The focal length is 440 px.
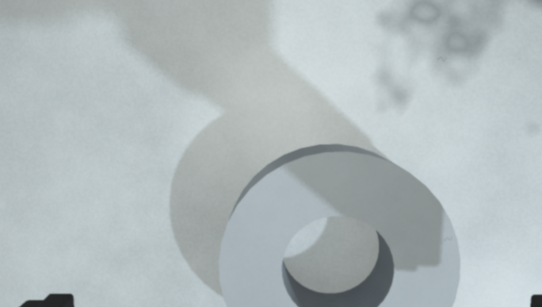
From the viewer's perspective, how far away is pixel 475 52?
0.14 m

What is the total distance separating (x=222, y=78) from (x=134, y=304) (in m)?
0.08

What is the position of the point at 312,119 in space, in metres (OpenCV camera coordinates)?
(0.013, -0.011, 0.141)

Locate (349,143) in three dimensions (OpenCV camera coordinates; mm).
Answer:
(25, -3, 142)

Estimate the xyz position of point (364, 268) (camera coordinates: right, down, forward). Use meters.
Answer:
(0.031, 0.038, 0.147)

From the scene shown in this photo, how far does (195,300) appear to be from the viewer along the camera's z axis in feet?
0.49

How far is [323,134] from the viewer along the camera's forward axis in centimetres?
14.2

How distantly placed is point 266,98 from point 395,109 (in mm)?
41

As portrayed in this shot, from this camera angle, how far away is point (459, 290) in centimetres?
14.8

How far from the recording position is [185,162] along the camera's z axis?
143 millimetres

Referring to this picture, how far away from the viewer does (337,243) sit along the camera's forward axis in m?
0.15

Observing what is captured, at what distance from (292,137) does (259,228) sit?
0.03m

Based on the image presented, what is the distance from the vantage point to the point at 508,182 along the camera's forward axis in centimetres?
14.3

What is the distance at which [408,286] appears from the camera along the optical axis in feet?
0.42

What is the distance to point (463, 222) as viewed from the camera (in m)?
0.14
